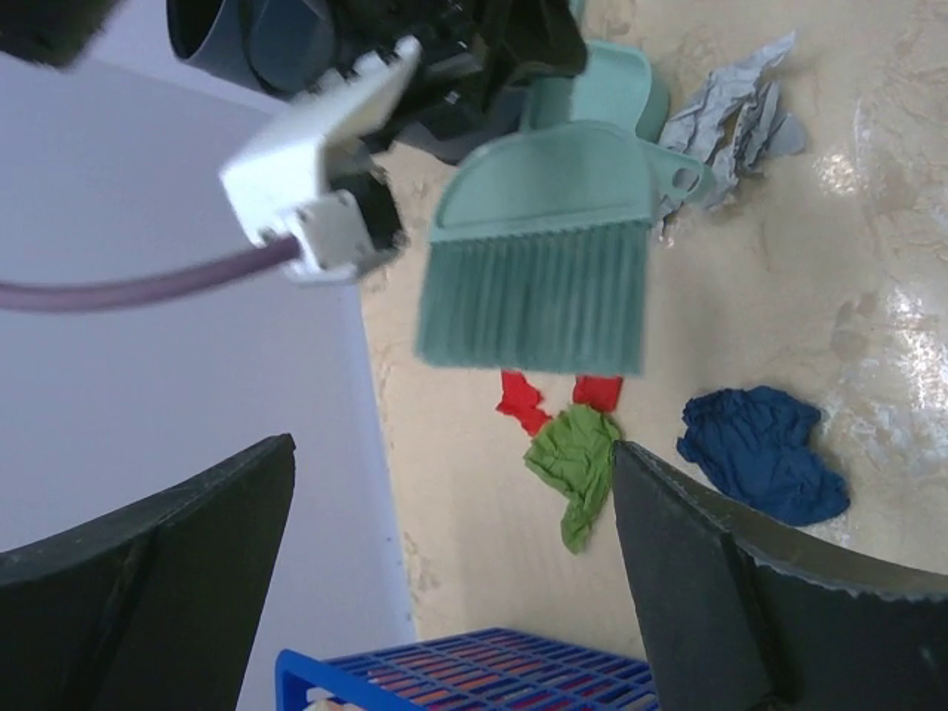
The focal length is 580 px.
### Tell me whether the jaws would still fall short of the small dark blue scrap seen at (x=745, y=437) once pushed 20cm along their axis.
no

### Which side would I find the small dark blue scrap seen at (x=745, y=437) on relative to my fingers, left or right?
Easy: right.

